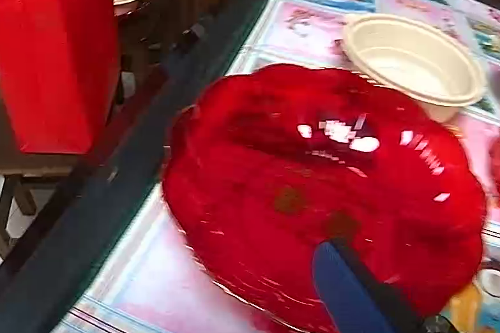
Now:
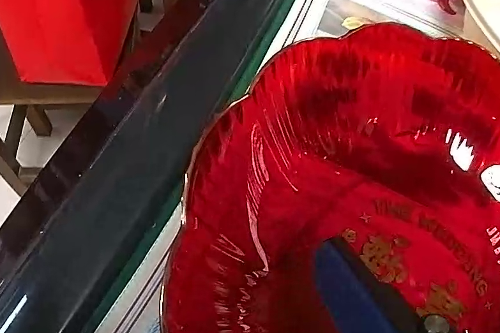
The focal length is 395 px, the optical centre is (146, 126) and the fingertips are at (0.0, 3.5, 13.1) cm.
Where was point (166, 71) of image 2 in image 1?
[138, 126]
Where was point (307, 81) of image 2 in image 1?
[230, 104]
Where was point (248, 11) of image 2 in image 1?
[195, 78]
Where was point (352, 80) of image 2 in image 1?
[260, 101]
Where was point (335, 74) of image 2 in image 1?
[249, 97]
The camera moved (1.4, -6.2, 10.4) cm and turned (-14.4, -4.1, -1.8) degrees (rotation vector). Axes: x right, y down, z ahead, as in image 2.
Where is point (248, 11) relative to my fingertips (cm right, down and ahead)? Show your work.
Same point in image 1: (195, 78)
Lens distortion: too large to triangulate
Estimated depth ≈ 21.9 cm
Right of the camera ≈ 6.0 cm
Down from the camera ≈ -6.7 cm
Offset = (right, down, depth) - fingertips = (6.0, -6.7, 21.9) - (0.0, 3.5, 13.1) = (6.0, -10.2, 8.8) cm
Would the fingertips close on that exact spot? no
